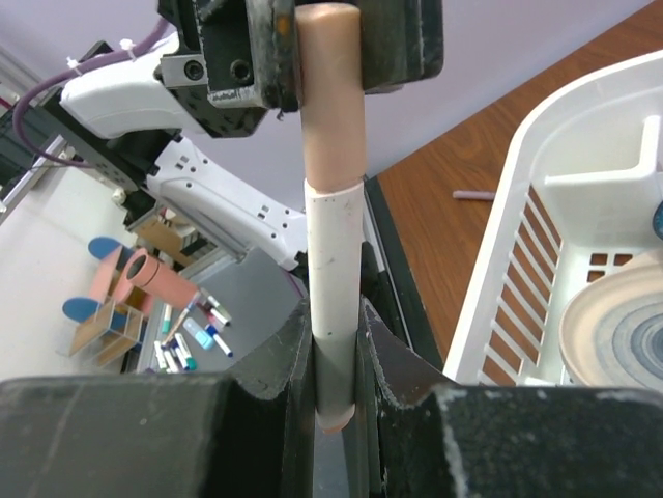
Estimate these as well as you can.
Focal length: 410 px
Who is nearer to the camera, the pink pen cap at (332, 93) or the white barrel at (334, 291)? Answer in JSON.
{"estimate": "pink pen cap"}
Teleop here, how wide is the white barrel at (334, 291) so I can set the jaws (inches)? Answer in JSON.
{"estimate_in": 0.5}
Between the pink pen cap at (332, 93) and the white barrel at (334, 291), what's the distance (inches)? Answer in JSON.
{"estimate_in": 1.8}
